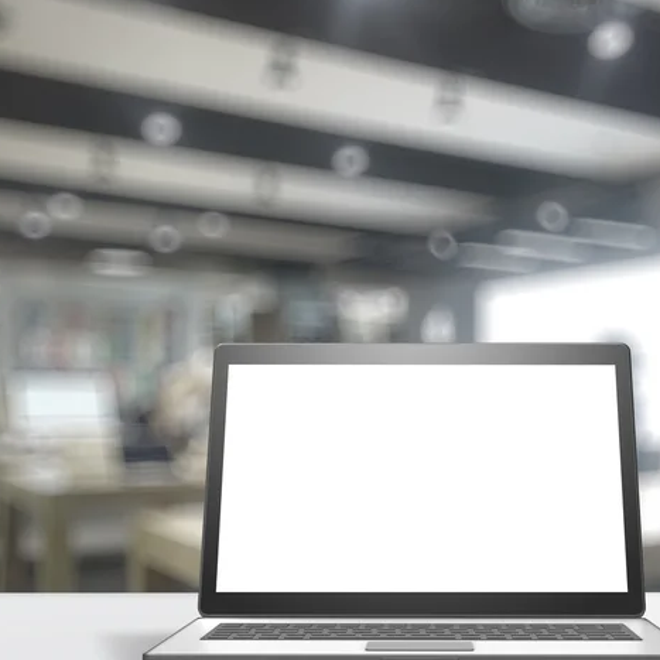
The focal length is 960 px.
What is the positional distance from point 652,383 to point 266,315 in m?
2.61

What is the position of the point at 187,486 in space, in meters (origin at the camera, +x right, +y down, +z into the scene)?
(-0.40, 0.44, 2.71)

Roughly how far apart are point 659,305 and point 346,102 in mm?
2683

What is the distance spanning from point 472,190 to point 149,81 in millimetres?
1926

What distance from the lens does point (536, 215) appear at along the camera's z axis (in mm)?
5178

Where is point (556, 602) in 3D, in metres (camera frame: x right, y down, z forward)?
(0.16, 0.19, 0.67)

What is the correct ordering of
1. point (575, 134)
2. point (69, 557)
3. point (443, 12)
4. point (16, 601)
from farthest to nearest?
point (575, 134) > point (443, 12) > point (69, 557) > point (16, 601)

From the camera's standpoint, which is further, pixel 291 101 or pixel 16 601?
pixel 291 101

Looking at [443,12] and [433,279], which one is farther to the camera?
[433,279]

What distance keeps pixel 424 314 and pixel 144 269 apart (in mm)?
1711

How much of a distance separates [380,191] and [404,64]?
1333 mm

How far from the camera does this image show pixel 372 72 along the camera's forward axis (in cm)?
387

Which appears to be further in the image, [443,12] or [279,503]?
[443,12]

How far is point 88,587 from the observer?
3349 mm

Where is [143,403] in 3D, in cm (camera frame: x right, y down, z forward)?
(-74, 29, 380)

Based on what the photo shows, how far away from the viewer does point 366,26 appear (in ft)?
11.0

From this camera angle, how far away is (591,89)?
3880mm

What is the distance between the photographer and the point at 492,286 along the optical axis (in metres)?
5.67

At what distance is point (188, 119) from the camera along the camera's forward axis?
405 centimetres

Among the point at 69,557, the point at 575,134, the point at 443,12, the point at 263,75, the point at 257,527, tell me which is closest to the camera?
the point at 257,527

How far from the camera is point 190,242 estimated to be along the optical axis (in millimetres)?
4608

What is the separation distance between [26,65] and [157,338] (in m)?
1.33

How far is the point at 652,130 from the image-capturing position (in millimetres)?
4441
